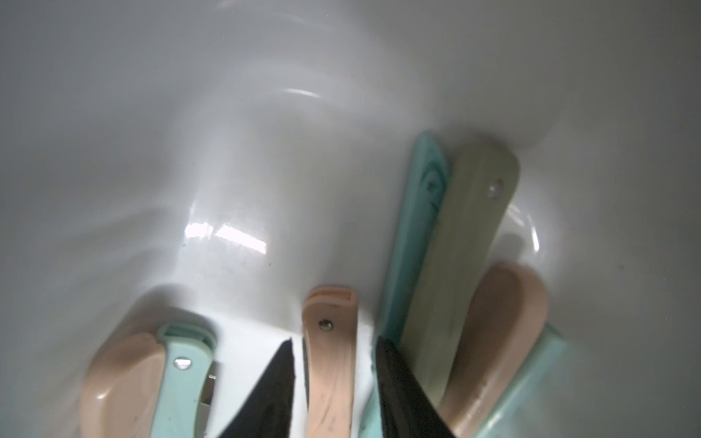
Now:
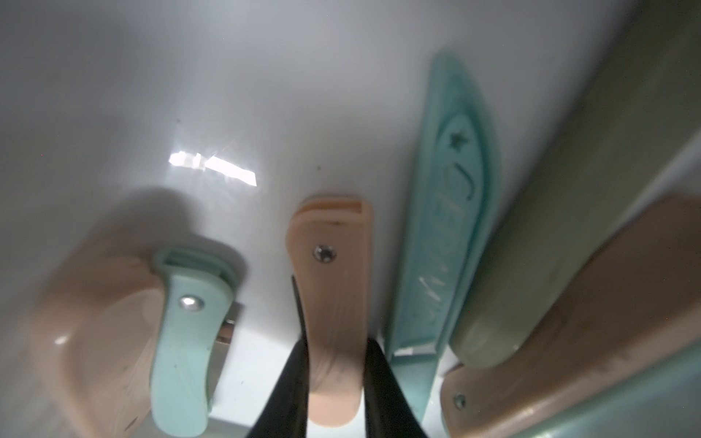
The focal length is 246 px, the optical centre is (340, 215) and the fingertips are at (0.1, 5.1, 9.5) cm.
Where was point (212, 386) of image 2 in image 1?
[200, 434]
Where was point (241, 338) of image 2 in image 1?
[221, 391]
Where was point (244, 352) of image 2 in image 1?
[223, 404]
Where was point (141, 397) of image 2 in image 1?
out of view
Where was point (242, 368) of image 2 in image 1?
[222, 420]
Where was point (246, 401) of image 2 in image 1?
out of view
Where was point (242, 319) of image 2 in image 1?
[221, 375]
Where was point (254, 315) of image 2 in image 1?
[230, 372]
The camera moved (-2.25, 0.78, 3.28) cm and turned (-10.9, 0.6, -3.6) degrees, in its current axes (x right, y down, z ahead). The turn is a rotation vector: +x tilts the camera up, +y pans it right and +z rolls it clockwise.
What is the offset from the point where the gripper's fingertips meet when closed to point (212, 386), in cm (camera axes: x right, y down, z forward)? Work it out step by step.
Match in image 1: (200, 434)
Lens distortion: small, but non-square pixels can throw off triangulation
Depth ≈ 9.4 cm
Right of the camera ≈ -4.9 cm
Down from the camera ≈ 6.1 cm
Offset = (right, down, depth) - fingertips = (-4.9, 6.1, 9.4) - (0.1, 5.1, 9.5) = (-5.0, 1.0, -0.1) cm
Between the fingers? maybe
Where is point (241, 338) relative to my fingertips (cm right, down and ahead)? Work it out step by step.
Match in image 1: (221, 391)
Lens distortion: small
Corrected for the turn = (221, 391) rotated by (10.9, -0.6, 3.6) degrees = (222, 322)
Disparity in x = 222 - 241 = -19 px
Pixels from centre = 222 - 340 = -118 px
Depth = (focal length * move right - pixels from centre * move ahead) / disparity = (246 * (-2.25) - (-118) * 3.28) / (-19) = (-553.5 - (-387.04)) / (-19) = -166.46 / (-19) = 8.8 cm
Right of the camera ≈ -3.5 cm
Down from the camera ≈ 4.1 cm
Offset = (right, down, depth) - fingertips = (-3.5, 4.1, 8.8) - (0.1, 5.1, 9.5) = (-3.6, -1.0, -0.7) cm
Between the fingers? maybe
